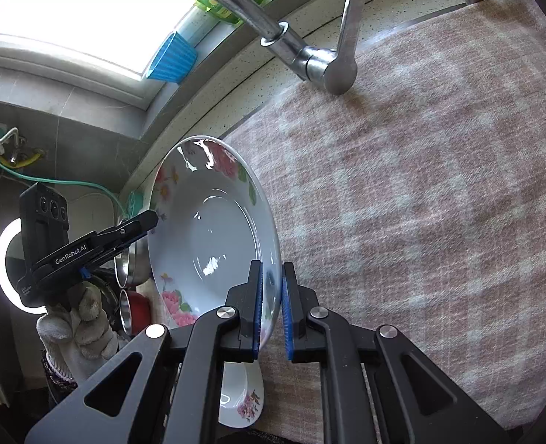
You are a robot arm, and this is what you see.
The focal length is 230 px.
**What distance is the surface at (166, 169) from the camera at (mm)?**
189

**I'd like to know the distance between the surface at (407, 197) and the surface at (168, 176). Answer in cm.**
20.7

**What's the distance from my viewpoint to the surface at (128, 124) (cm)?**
45.9

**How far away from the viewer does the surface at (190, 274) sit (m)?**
0.205

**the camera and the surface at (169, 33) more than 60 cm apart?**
No.

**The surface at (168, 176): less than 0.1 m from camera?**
No.

